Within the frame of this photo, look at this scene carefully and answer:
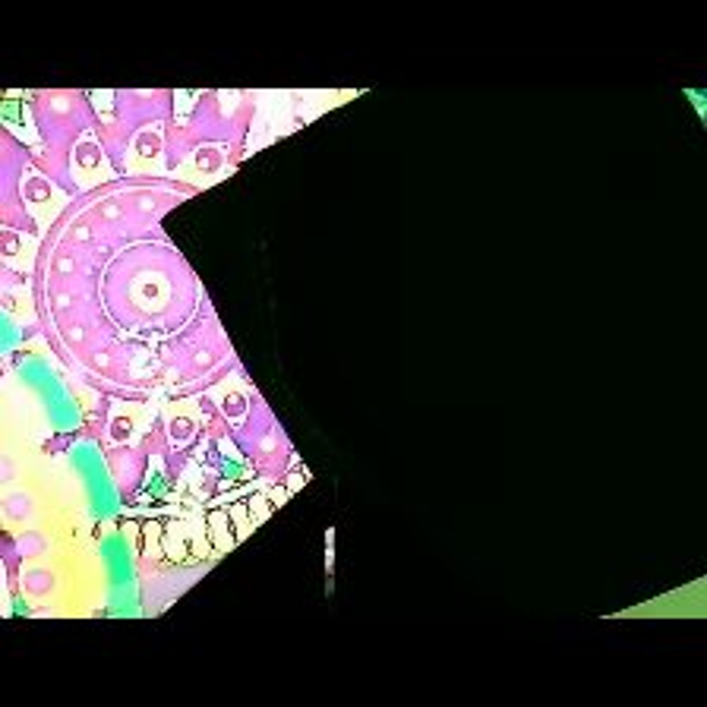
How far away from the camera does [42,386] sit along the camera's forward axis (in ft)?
1.562

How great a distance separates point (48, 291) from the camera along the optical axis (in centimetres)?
46.8

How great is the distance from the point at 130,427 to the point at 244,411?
77 millimetres

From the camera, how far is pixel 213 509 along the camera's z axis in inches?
19.83

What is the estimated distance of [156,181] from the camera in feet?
1.537

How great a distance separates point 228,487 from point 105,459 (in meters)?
0.085

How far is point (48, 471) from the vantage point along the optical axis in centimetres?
48.3

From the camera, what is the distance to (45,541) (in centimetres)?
48.7

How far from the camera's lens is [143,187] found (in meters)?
0.468

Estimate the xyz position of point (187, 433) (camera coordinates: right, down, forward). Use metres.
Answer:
(-0.081, 0.028, 0.493)

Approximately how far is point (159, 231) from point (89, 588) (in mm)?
246

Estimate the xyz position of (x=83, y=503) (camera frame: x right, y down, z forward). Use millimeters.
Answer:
(-151, 75, 488)

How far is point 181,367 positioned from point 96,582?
0.520 feet

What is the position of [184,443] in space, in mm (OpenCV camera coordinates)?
(-83, 35, 493)

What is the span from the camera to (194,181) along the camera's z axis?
1.546 ft

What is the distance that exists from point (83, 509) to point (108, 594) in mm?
62

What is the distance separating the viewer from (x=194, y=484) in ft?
1.634

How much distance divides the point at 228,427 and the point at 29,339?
14.2 centimetres
